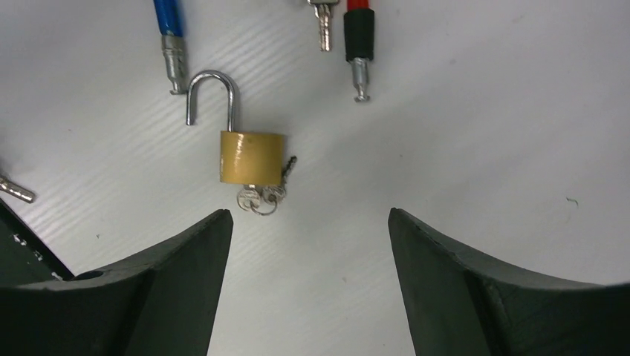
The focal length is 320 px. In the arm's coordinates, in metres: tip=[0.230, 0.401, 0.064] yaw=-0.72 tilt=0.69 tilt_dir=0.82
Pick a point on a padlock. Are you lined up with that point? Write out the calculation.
Padlock: pixel (252, 150)
Where the gripper would land if lowered vertically: (308, 188)
Error right in the picture: about -0.032 m
Error up in the picture: about 0.026 m
Picture right, in the arm's axes = (cos(yaw), sin(yaw)) = (cos(-0.72), sin(-0.72)) = (0.752, -0.659)
Picture up, in the arm's axes = (-sin(yaw), cos(yaw)) = (0.659, 0.752)
Move = error right * picture right + error up * picture up = -0.032 * (0.752, -0.659) + 0.026 * (0.659, 0.752) = (-0.007, 0.041) m
Goal = tip + move = (0.230, 0.401) + (-0.007, 0.041) = (0.223, 0.442) m
Distance to move = sqrt((-0.007)^2 + 0.041^2) = 0.042 m
Lined up (within 0.02 m)? 0.042 >= 0.02, so no
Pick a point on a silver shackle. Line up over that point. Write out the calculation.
Silver shackle: pixel (206, 74)
Where the gripper would land if lowered vertically: (308, 188)
Error right in the picture: about -0.059 m
Error up in the picture: about 0.069 m
Picture right, in the arm's axes = (cos(yaw), sin(yaw)) = (cos(-0.72), sin(-0.72)) = (0.752, -0.659)
Picture up, in the arm's axes = (-sin(yaw), cos(yaw)) = (0.659, 0.752)
Move = error right * picture right + error up * picture up = -0.059 * (0.752, -0.659) + 0.069 * (0.659, 0.752) = (0.001, 0.091) m
Goal = tip + move = (0.230, 0.401) + (0.001, 0.091) = (0.231, 0.492) m
Distance to move = sqrt(0.001^2 + 0.091^2) = 0.091 m
Already lined up (within 0.02 m)? 0.091 >= 0.02, so no
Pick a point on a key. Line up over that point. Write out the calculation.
Key: pixel (325, 22)
Where the gripper would land if lowered vertically: (308, 188)
Error right in the picture: about 0.009 m
Error up in the picture: about 0.097 m
Picture right, in the arm's axes = (cos(yaw), sin(yaw)) = (cos(-0.72), sin(-0.72)) = (0.752, -0.659)
Picture up, in the arm's axes = (-sin(yaw), cos(yaw)) = (0.659, 0.752)
Move = error right * picture right + error up * picture up = 0.009 * (0.752, -0.659) + 0.097 * (0.659, 0.752) = (0.071, 0.067) m
Goal = tip + move = (0.230, 0.401) + (0.071, 0.067) = (0.301, 0.468) m
Distance to move = sqrt(0.071^2 + 0.067^2) = 0.098 m
Already lined up (within 0.02 m)? 0.098 >= 0.02, so no
